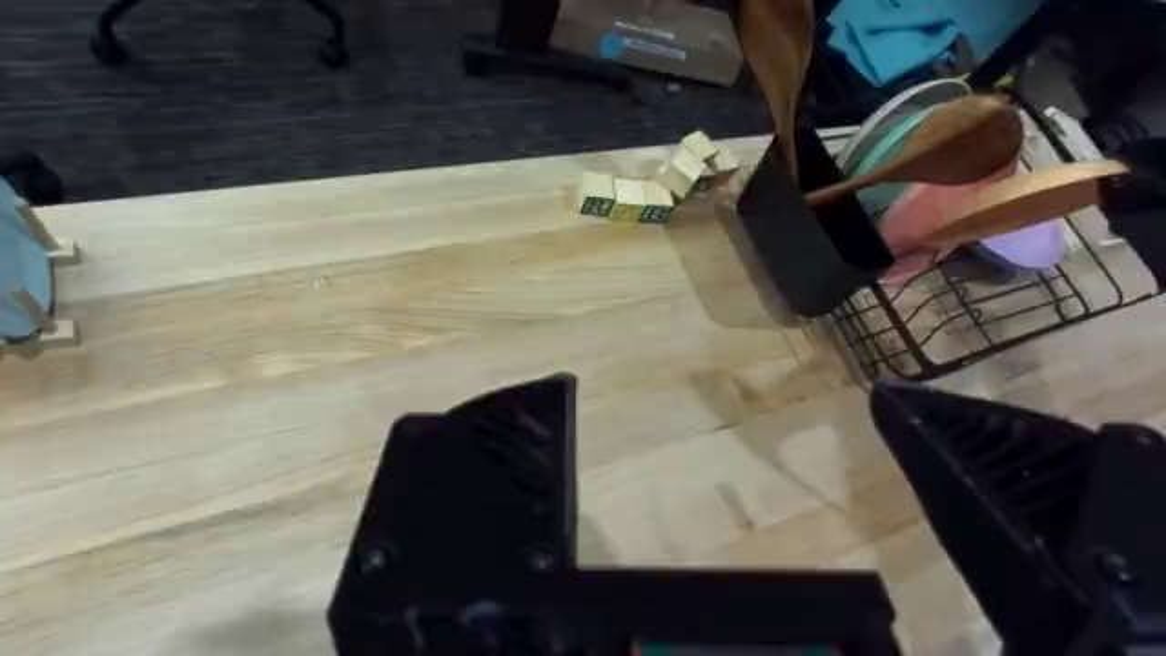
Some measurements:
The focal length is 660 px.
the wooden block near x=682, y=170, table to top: 6 cm
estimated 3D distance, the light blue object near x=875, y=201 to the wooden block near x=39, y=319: 69 cm
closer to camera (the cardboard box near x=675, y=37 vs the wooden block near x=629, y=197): the wooden block
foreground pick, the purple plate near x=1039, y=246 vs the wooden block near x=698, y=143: the wooden block
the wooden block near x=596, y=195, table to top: 3 cm
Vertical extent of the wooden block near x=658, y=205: 3 cm
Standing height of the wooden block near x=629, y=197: 3 cm
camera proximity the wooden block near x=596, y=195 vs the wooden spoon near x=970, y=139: the wooden spoon
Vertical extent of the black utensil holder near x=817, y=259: 12 cm
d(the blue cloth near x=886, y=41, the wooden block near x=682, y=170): 171 cm
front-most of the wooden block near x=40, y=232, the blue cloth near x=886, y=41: the wooden block
